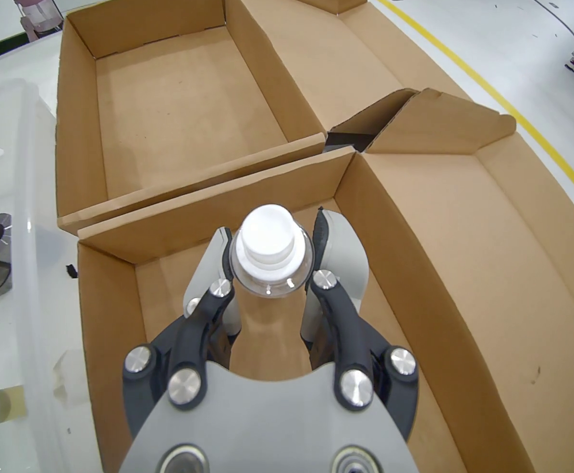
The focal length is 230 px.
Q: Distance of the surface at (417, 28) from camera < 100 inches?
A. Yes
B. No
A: A
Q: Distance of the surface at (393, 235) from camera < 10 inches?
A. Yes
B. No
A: A
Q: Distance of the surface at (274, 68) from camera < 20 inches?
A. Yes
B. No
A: A
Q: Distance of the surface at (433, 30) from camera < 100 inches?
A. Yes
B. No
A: A
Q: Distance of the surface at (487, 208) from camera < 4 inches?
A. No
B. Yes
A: A
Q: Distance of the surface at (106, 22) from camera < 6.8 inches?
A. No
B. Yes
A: A
